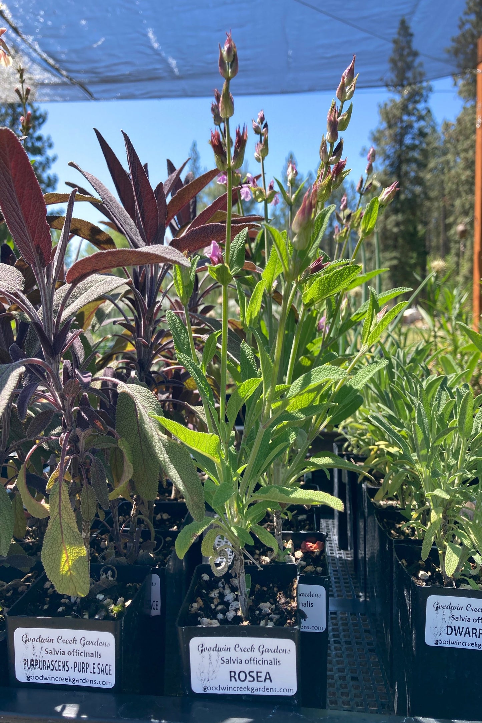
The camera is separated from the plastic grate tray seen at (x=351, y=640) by 48.3 centimeters.
